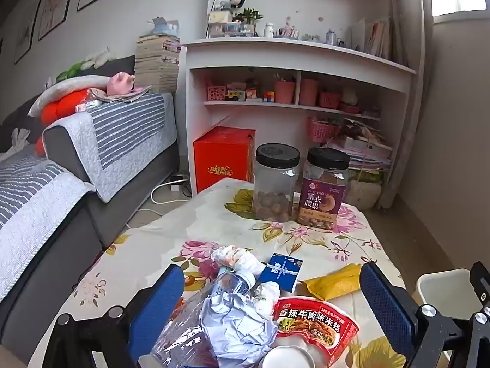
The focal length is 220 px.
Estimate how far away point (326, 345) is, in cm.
21.4
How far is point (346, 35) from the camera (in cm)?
95.1
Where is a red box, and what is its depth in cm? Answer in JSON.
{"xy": [224, 152], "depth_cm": 97.3}
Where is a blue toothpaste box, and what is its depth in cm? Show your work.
Location: (283, 268)
Opposite edges: (265, 266), (297, 277)
Apparent size = √((297 - 265)² + (277 - 266)²) = 34 px
Physical size ≈ 5.4 cm
Depth = focal length × physical size / apparent size = 220 × 5.4 / 34 = 34.9 cm
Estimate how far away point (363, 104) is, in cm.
104.2
